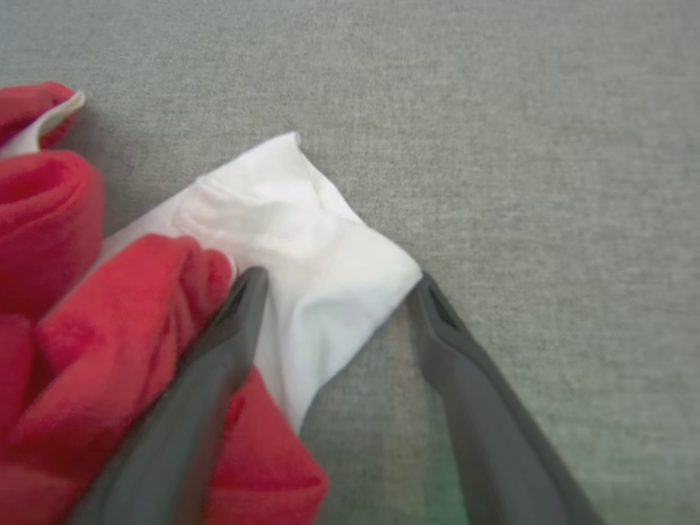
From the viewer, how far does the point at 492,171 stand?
104 millimetres

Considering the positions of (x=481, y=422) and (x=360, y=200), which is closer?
(x=481, y=422)

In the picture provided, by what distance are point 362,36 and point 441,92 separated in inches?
1.53

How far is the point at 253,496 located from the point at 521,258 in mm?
85

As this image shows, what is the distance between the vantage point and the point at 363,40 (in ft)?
0.41

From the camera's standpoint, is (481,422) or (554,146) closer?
(481,422)

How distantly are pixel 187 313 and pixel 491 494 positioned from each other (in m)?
0.07

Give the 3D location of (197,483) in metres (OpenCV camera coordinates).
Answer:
(-0.027, 0.039, 0.061)

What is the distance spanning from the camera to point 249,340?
83 millimetres

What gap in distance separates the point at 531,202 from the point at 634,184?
3.0 centimetres

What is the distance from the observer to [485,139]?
0.354 feet

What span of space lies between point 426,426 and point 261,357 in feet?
0.14

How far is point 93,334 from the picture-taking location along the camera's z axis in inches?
2.53

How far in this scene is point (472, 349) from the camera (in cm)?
7.8

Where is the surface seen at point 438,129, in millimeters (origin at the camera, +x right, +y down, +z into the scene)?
(27, -41, 110)

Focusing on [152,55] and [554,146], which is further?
[152,55]

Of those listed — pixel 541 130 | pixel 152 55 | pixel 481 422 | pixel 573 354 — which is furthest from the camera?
pixel 152 55

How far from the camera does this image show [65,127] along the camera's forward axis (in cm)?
11.7

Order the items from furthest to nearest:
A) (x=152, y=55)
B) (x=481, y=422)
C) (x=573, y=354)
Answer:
(x=152, y=55) > (x=573, y=354) > (x=481, y=422)

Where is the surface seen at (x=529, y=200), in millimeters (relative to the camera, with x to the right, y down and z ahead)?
(50, -17, 101)

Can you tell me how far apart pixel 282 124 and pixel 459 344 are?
0.09m

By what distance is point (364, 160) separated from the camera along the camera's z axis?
108 mm

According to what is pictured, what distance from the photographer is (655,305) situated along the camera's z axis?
0.09m
